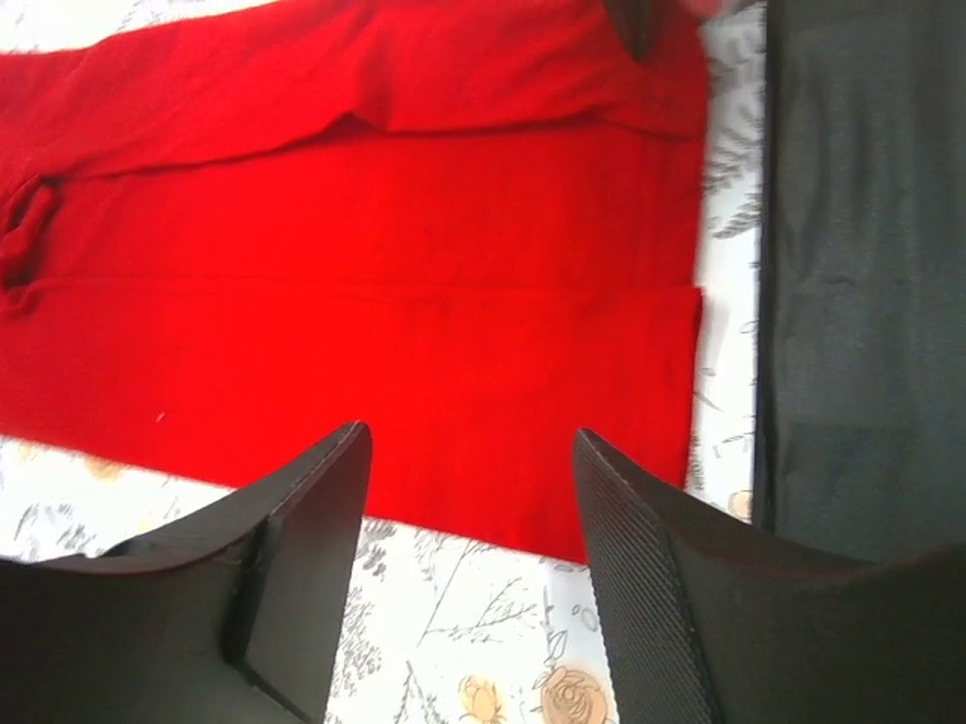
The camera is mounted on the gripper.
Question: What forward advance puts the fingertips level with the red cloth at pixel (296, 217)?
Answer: approximately 16.4 cm

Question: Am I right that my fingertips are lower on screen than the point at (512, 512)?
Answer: no

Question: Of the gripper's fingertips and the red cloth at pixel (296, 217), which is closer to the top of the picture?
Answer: the red cloth at pixel (296, 217)

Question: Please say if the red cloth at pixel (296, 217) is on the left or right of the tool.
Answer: left

